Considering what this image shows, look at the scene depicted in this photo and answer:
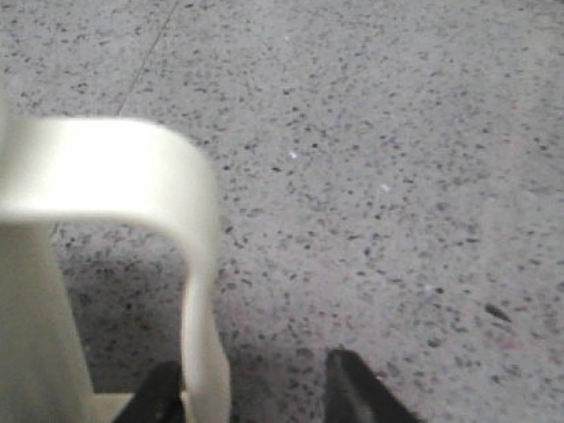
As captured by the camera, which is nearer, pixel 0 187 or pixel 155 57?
pixel 0 187

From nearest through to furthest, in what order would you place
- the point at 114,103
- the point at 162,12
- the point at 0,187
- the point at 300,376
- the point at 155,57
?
1. the point at 0,187
2. the point at 300,376
3. the point at 114,103
4. the point at 155,57
5. the point at 162,12

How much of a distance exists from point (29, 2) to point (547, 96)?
0.212 m

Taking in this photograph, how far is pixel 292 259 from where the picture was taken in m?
0.180

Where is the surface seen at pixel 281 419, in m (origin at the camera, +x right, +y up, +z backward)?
(0.000, -0.045, -0.145)

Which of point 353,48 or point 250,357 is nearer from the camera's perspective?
point 250,357

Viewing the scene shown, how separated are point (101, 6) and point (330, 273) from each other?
175mm

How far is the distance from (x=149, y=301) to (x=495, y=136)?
0.409ft

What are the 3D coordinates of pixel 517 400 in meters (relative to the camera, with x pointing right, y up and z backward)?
(0.052, -0.042, -0.151)

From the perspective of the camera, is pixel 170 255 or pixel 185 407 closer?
pixel 185 407

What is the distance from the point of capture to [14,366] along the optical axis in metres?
0.087

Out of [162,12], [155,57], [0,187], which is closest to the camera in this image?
[0,187]

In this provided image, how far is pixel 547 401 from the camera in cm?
15.0

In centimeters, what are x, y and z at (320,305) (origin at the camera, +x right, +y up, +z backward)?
(1.0, -2.4, -16.8)

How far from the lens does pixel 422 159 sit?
211mm

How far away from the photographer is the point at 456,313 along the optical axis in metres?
0.168

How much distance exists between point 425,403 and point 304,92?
12.5 centimetres

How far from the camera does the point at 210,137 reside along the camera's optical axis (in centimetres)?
21.9

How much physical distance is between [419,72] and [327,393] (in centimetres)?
16.8

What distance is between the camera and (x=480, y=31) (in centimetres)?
27.0

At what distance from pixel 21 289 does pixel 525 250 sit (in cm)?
14.1

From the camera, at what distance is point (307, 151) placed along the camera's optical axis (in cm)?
21.4

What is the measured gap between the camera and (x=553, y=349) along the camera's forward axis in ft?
0.528
